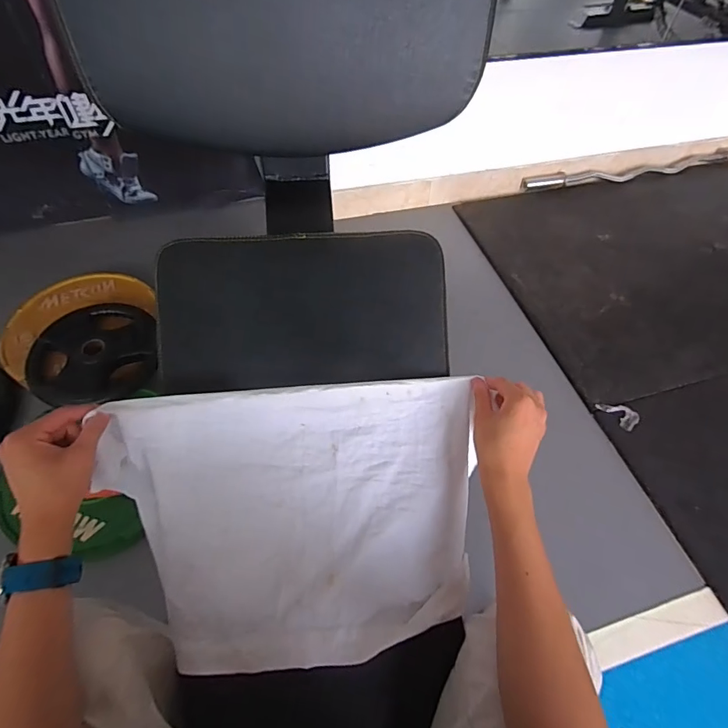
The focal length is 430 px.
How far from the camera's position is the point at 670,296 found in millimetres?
1475

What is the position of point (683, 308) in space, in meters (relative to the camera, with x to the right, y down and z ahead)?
(1.067, -0.186, 1.438)

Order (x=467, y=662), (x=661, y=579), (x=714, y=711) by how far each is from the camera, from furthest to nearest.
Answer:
(x=661, y=579) > (x=714, y=711) > (x=467, y=662)

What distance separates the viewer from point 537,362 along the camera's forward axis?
134.6 centimetres

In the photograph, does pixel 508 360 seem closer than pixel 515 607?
No

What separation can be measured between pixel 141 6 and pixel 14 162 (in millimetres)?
1574

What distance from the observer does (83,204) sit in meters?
1.872

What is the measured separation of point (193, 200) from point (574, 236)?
4.922 ft

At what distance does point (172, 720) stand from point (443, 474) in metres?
0.420

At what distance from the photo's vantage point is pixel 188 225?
1763 millimetres

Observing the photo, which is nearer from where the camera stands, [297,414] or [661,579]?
[297,414]

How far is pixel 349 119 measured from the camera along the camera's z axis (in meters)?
0.583

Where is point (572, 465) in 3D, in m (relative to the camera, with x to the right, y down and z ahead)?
(0.612, 0.296, 1.263)

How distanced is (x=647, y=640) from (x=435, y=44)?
3.855 ft

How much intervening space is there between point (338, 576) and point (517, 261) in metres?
1.390

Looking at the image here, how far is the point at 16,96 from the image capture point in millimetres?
1341

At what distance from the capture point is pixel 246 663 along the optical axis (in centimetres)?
49.1

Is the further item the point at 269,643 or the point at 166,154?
the point at 166,154

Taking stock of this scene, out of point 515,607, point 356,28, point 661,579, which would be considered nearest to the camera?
point 515,607

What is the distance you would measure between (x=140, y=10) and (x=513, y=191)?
160.3 centimetres

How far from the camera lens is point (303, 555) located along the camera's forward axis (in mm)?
506

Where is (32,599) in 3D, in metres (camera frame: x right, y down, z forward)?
(-0.303, 0.215, 0.393)

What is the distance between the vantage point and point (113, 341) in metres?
1.230
